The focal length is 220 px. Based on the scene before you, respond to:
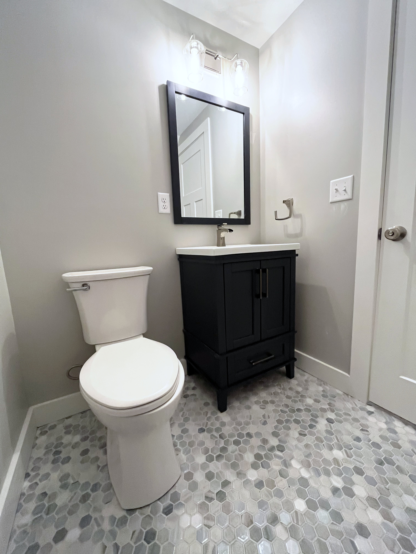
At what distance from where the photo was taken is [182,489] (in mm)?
758

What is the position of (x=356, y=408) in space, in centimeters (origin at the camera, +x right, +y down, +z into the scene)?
(73, 65, 107)

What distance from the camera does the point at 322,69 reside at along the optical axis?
1115mm

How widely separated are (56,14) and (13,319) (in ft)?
4.49

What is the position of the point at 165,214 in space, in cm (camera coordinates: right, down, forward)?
(-25, -37, 127)

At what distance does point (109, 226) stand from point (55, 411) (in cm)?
98

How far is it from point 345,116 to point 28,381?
200cm

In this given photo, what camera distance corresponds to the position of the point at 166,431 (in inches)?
30.1

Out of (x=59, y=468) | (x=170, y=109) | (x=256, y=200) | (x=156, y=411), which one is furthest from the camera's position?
(x=256, y=200)

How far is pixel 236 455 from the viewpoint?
0.87 meters

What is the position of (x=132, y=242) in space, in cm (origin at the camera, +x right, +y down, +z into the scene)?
(-42, -19, 120)

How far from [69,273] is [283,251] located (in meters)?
1.09

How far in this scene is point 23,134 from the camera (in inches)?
36.8

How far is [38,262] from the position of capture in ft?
3.30

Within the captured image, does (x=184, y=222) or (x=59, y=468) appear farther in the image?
(x=184, y=222)

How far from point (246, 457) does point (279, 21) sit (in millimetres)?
2295

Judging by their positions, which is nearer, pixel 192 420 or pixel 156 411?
pixel 156 411

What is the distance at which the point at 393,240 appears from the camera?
0.94 metres

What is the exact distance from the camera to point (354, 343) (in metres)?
1.12

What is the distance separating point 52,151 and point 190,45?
955mm

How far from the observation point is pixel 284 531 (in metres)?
0.63

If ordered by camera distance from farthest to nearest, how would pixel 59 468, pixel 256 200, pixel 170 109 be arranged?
pixel 256 200, pixel 170 109, pixel 59 468
